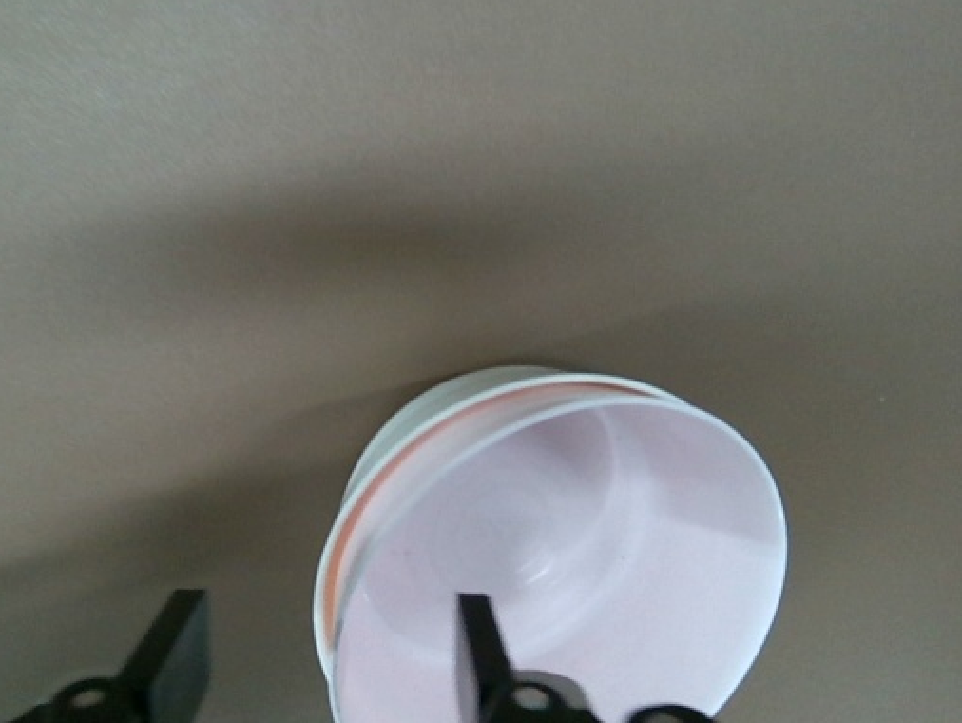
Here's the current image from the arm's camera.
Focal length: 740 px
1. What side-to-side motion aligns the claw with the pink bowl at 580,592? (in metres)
0.071m to the right to line up with the pink bowl at 580,592.
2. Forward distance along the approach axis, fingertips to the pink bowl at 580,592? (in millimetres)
I'd say 52mm.
